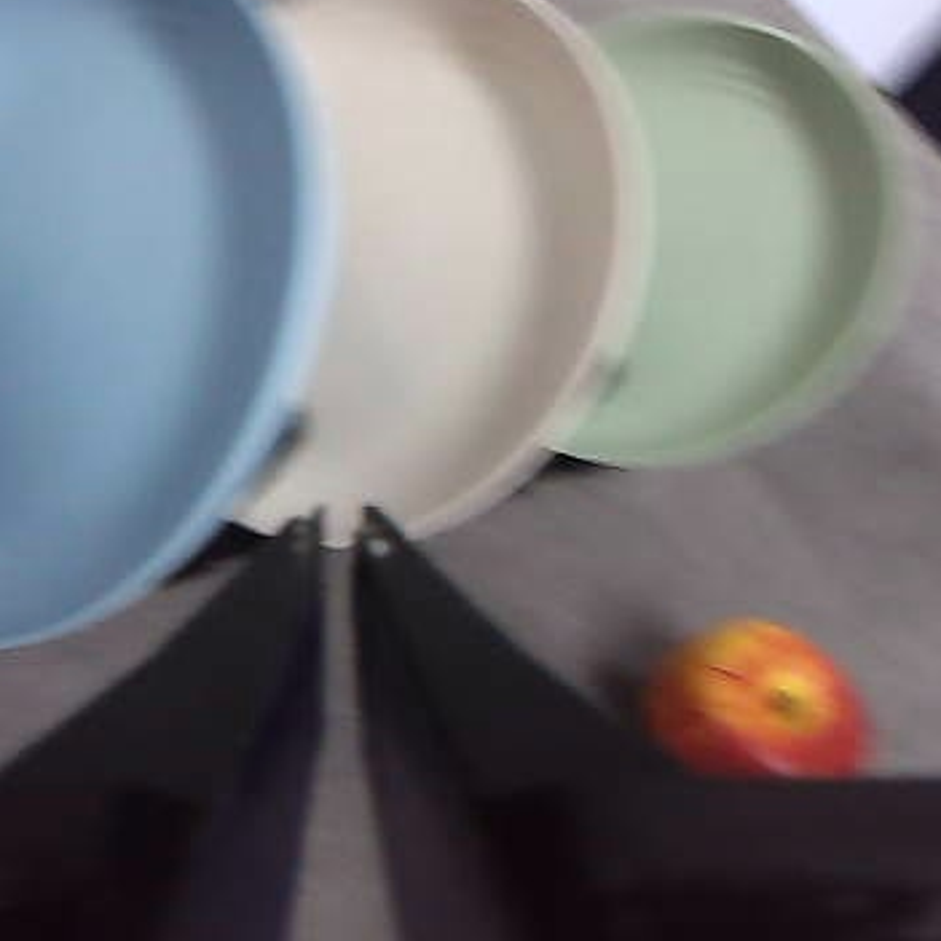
Measure the sideways offset of the blue plate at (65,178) from the jaws. Tell me briefly.
8.0cm to the left, approximately.
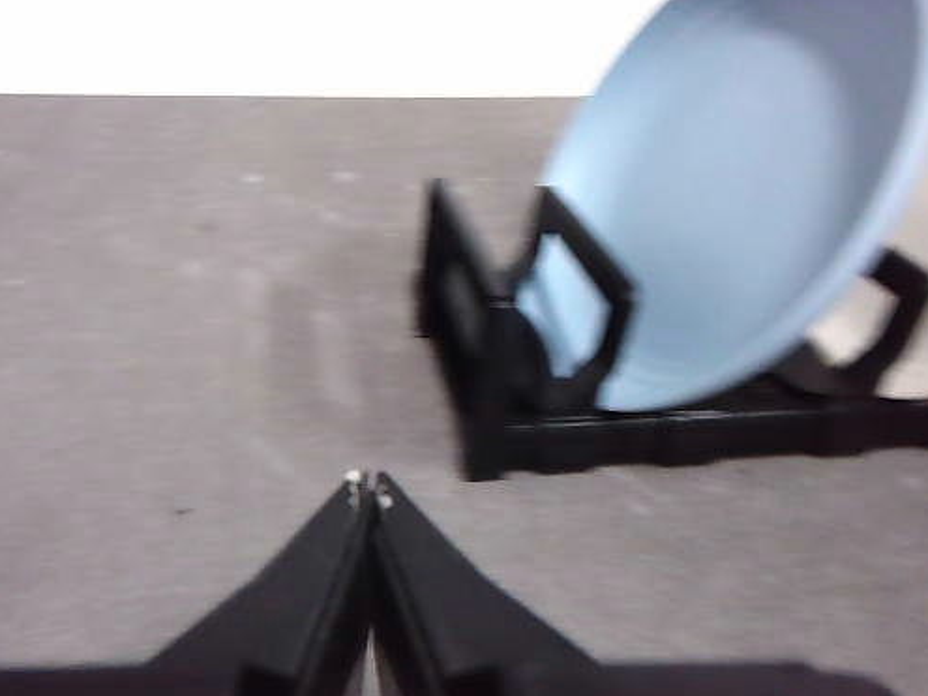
Measure the sideways offset of the plate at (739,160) from the jaws. Tell me briefly.
14.9cm to the right, approximately.
